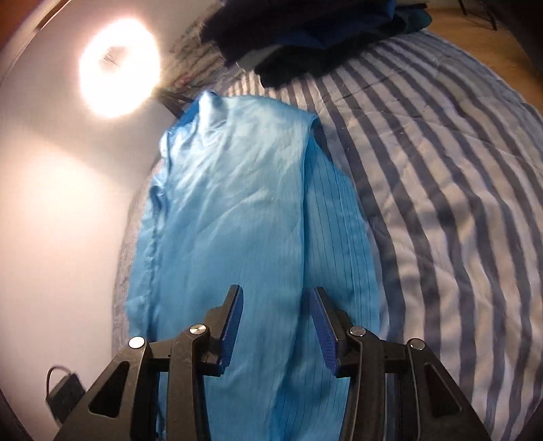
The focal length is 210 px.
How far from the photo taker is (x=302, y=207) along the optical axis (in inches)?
6.15

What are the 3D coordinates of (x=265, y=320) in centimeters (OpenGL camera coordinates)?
(-0.7, -6.7, -14.5)

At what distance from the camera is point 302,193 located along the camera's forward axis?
159 mm

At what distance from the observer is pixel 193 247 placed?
0.778 feet

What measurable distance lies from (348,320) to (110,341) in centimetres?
86.0

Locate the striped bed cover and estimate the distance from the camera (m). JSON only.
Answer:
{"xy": [441, 169], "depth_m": 0.100}

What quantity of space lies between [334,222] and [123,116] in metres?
1.161

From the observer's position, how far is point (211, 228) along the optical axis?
0.223 m

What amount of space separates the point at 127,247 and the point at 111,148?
51.9 cm

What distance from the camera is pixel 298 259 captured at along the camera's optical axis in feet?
0.477

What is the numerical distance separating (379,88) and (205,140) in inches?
11.20

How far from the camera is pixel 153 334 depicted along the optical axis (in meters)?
0.253

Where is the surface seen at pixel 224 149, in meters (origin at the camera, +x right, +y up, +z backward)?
(-0.070, 0.111, -0.270)

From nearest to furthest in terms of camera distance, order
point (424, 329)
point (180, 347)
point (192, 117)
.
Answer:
point (180, 347), point (424, 329), point (192, 117)

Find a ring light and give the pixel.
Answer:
(118, 68)

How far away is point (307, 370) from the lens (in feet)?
0.381

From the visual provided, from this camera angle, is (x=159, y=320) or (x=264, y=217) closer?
(x=264, y=217)

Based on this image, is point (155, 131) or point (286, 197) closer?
point (286, 197)

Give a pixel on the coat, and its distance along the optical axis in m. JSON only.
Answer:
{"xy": [237, 203], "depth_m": 0.210}

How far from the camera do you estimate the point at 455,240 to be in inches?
3.45
